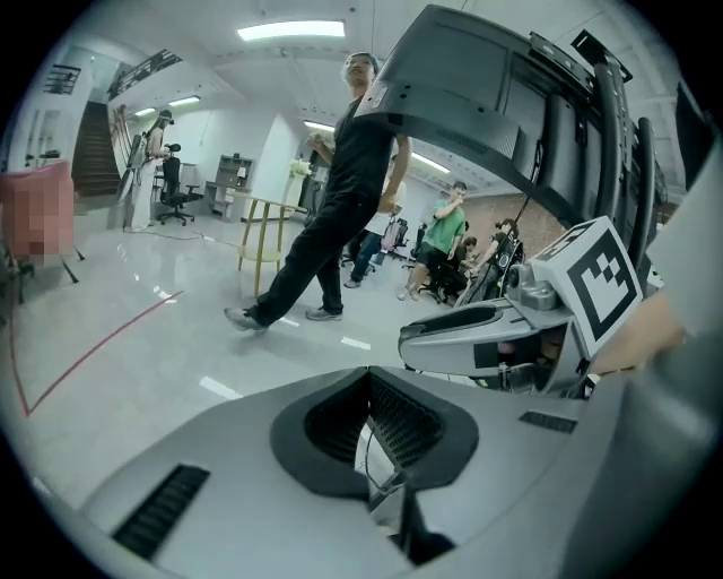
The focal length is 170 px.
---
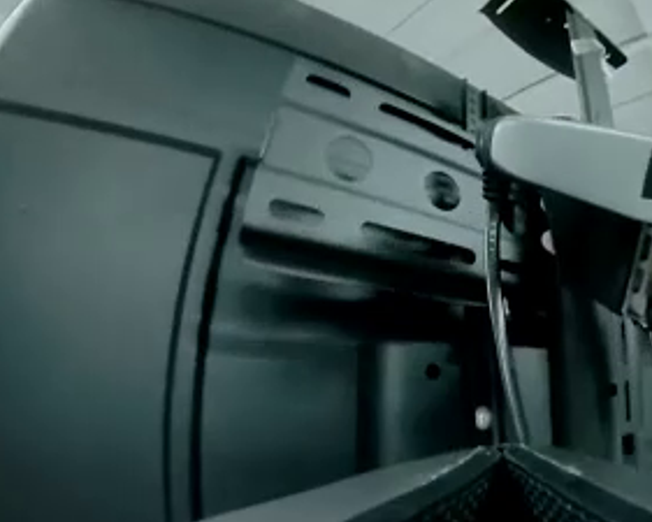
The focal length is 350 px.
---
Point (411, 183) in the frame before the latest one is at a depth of 4.13 m.
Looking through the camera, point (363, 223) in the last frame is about 0.21 m away.
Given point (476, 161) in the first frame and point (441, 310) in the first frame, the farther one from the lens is point (441, 310) in the first frame.
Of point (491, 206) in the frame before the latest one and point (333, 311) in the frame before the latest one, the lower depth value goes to point (333, 311) in the frame before the latest one.
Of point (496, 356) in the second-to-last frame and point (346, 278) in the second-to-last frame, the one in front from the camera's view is point (496, 356) in the second-to-last frame.
